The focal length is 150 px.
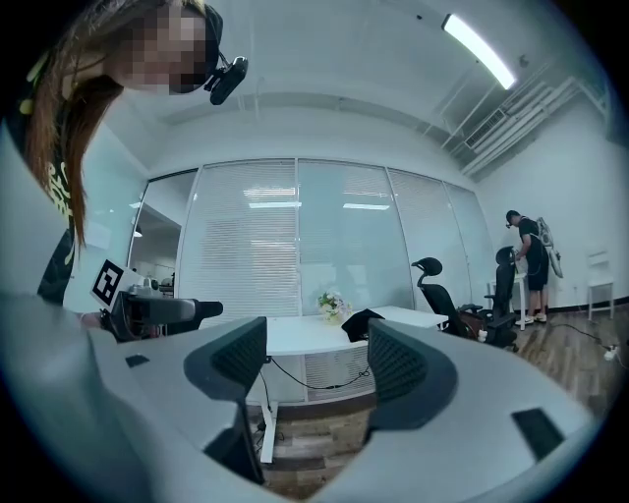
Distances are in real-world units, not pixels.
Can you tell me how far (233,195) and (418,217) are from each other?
204.4 centimetres

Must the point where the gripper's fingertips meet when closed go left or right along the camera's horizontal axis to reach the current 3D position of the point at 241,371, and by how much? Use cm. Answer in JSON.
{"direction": "left", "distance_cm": 3.1}

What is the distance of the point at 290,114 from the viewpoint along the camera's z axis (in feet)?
5.558

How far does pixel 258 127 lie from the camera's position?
61.41 inches

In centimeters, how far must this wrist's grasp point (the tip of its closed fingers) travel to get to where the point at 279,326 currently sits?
86.1

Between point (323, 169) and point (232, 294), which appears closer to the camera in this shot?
point (232, 294)

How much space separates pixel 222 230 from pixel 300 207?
749mm

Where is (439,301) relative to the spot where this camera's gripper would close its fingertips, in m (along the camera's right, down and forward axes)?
(0.851, 0.320, 0.696)

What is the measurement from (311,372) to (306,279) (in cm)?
78.9

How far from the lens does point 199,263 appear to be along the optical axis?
1.098 meters

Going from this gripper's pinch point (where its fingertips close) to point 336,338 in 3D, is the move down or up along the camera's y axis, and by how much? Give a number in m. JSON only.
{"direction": "down", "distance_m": 0.363}

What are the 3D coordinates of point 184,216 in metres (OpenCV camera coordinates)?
(-1.325, -0.302, 1.174)

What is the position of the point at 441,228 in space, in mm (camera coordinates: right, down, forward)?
(1603, -234, 1548)

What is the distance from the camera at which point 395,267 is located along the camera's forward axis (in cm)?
132.6

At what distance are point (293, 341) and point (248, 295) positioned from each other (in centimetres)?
67.8

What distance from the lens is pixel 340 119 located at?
1.798 meters

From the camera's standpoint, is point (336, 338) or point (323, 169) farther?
point (323, 169)

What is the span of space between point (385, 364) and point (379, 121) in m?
3.081

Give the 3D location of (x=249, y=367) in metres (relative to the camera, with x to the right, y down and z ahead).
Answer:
(-0.037, 0.067, 0.064)

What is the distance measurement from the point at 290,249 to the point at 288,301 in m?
0.431

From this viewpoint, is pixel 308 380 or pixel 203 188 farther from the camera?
pixel 203 188

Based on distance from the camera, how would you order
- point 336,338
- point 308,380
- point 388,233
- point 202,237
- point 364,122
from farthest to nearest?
point 364,122
point 388,233
point 202,237
point 308,380
point 336,338

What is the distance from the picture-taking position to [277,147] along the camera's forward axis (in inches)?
58.98

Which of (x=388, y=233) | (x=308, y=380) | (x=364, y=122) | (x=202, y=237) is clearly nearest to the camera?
(x=308, y=380)

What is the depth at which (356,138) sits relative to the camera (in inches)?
67.54

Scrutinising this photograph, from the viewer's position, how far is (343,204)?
142.5 centimetres

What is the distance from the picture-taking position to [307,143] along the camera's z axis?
5.135ft
